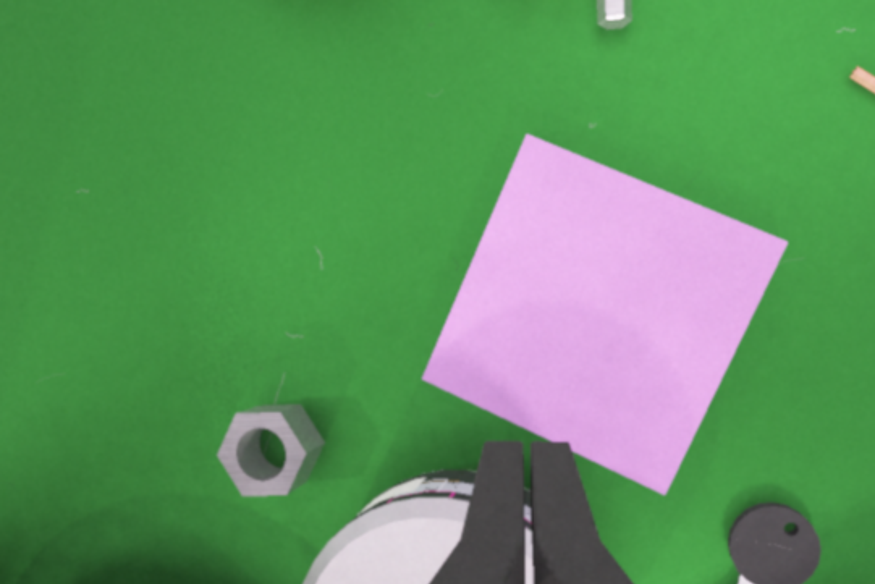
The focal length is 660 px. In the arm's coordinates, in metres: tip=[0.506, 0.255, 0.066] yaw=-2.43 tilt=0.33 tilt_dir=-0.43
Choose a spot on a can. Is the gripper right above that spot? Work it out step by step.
Can: at (390, 581)
Going straight down, the gripper lands at: (565, 382)
Gap right in the picture ~ -0.044 m
Gap up in the picture ~ -0.049 m
Picture right, in the arm's axes = (cos(yaw), sin(yaw)) = (cos(-2.43), sin(-2.43)) = (-0.757, -0.653)
Picture up, in the arm's axes = (-sin(yaw), cos(yaw)) = (0.653, -0.757)
Move = gap right * picture right + gap up * picture up = -0.044 * (-0.757, -0.653) + (-0.049) * (0.653, -0.757) = (0.001, 0.066) m
Goal = tip + move = (0.506, 0.255) + (0.001, 0.066) = (0.507, 0.321) m
Distance to move = sqrt(0.001**2 + 0.066**2) = 0.066 m
Lined up (within 0.02 m)? 0.066 >= 0.02, so no
